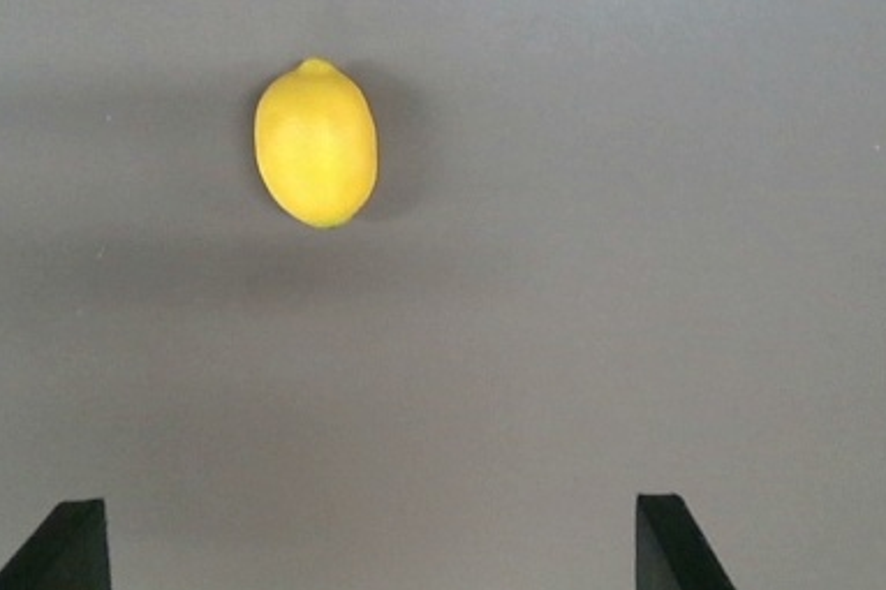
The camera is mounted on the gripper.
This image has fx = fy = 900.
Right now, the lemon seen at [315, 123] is 0.318 m from the gripper tips.
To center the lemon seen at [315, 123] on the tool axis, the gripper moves 0.046 m to the left and 0.057 m up.
